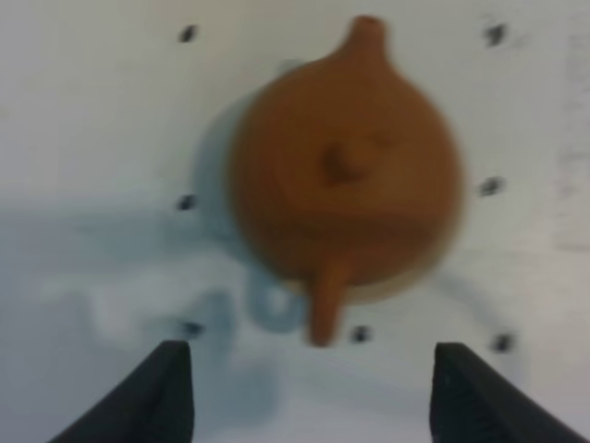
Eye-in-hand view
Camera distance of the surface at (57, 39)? 259 millimetres
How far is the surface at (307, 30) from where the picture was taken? 258 millimetres
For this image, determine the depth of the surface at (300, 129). 192 millimetres
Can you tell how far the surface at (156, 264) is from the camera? 256 millimetres
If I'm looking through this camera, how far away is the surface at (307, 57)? 258 millimetres
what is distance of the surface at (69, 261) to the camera 257 millimetres
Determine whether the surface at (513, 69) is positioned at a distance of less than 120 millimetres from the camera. no
